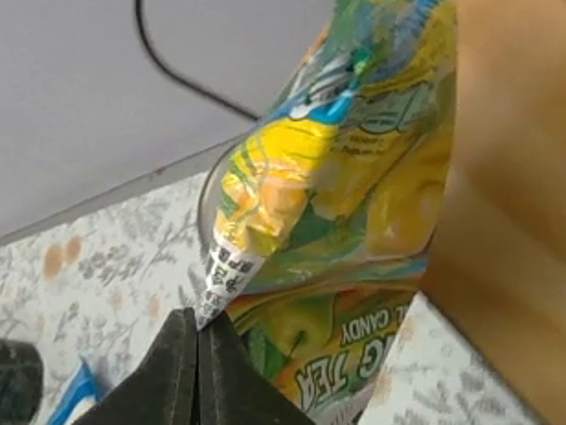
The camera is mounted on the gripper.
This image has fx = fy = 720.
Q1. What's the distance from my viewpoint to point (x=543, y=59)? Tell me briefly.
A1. Maybe 23.2 centimetres.

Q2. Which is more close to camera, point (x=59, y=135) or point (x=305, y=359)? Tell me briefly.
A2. Should be point (x=305, y=359).

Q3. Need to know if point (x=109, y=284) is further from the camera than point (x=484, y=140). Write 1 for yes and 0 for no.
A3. 1

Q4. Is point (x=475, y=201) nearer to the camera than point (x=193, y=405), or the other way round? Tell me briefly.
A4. Point (x=193, y=405).

